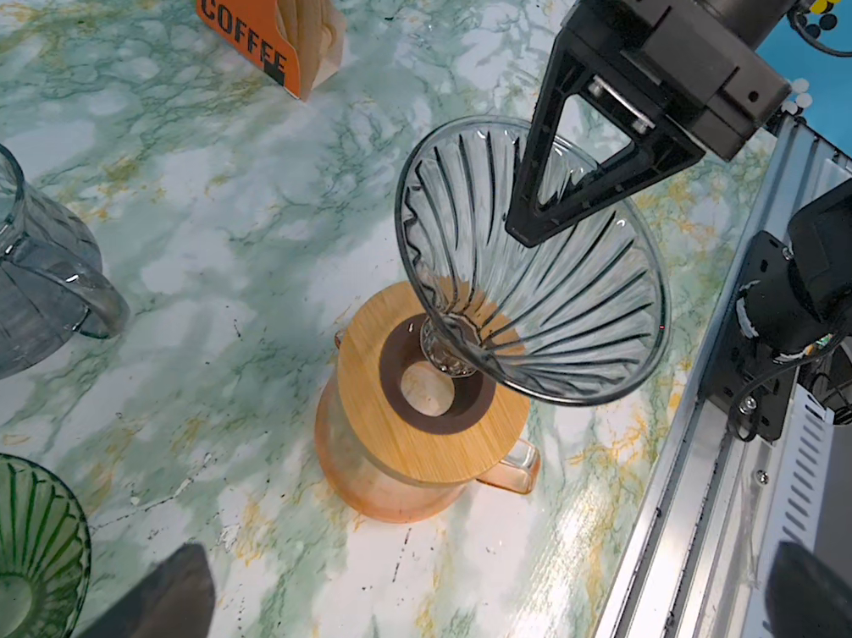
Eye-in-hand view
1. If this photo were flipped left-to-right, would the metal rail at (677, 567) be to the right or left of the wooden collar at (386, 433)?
Left
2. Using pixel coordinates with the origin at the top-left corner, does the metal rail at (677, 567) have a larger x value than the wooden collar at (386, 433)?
Yes
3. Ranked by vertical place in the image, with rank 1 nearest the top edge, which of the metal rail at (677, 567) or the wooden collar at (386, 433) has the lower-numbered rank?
The wooden collar
